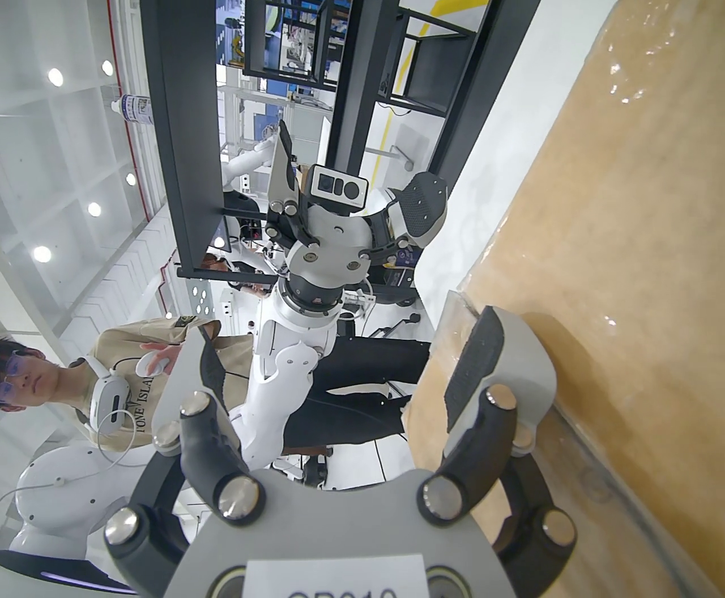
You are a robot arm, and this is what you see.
Tell me how far into the scene the point at column 367, row 29 sits, measured from the camera.
A) 701 mm B) 445 mm
B

Give the 3D distance separating the point at column 367, row 29 and the point at column 226, row 458.
A) 627 mm B) 374 mm C) 1760 mm D) 1050 mm
A

camera to the point at column 468, row 441 distance pls
A) 64 mm B) 288 mm C) 136 mm
A

Tell me the distance from the camera to the point at column 343, row 428.
A) 749 mm B) 427 mm
A

